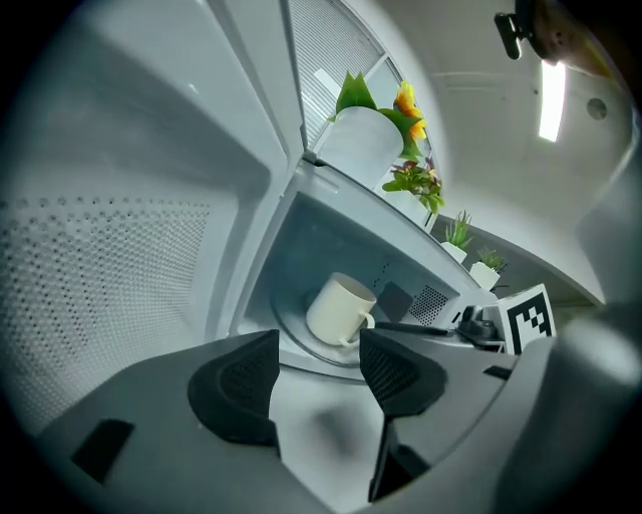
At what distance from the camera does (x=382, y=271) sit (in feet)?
1.356

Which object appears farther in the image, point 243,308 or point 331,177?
point 243,308

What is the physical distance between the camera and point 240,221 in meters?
0.082

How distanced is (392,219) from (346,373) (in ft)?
0.733

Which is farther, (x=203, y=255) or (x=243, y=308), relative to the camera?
(x=243, y=308)

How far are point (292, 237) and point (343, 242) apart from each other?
13.8 cm

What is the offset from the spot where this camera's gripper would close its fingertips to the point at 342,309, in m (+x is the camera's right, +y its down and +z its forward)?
(0.021, 0.019, 0.089)

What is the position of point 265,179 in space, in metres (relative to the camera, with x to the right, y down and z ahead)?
(-0.030, -0.041, 0.073)

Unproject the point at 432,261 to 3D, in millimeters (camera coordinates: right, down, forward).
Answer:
(138, 6, 162)

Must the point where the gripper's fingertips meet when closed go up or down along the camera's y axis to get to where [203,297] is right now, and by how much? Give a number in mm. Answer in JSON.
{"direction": "up", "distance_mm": 27}

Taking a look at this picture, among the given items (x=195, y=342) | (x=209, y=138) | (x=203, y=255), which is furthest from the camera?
(x=195, y=342)

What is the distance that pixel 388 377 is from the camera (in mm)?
59

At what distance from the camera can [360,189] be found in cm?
13.2

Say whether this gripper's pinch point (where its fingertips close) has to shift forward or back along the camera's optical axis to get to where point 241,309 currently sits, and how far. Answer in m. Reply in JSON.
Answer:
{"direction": "forward", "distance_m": 0.039}

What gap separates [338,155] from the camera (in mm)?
158

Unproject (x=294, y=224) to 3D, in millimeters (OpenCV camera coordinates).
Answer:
(-68, -83, 381)

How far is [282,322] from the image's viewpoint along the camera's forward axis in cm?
20.7

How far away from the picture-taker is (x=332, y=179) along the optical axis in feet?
0.417

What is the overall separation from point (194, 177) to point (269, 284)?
0.277m

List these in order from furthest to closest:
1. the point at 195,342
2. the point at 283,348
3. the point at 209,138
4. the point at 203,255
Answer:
1. the point at 283,348
2. the point at 195,342
3. the point at 203,255
4. the point at 209,138

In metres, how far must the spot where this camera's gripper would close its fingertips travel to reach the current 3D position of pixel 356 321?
0.111

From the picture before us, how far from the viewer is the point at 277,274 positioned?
1.190 feet

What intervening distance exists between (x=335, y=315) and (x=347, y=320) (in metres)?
0.019

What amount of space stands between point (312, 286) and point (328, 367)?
0.227m

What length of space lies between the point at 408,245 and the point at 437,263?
0.184ft

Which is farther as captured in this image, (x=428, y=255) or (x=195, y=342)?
(x=428, y=255)

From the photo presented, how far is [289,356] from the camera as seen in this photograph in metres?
0.174
